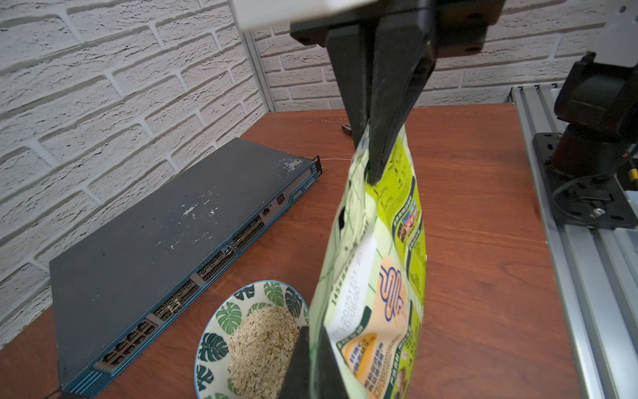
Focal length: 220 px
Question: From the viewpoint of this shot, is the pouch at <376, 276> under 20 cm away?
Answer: Yes

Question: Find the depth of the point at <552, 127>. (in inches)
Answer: I'd estimate 16.3 in.

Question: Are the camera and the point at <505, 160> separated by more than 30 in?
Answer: No

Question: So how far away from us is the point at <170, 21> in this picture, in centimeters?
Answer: It's roughly 51.8 cm from the lens.

